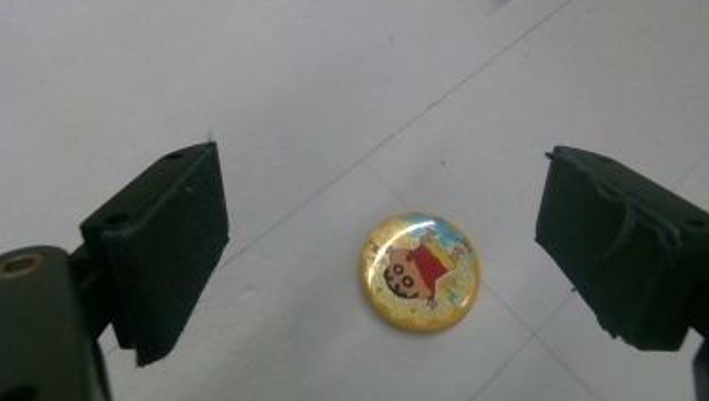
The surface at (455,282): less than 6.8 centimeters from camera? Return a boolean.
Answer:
false
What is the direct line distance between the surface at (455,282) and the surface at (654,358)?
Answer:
7.2 centimeters
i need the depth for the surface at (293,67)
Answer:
19.3 centimeters
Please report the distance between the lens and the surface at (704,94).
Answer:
18.1 centimeters
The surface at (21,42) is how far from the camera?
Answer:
20.3 centimeters
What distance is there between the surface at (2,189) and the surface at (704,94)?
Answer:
30.4 centimeters
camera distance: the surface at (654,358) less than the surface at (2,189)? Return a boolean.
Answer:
true
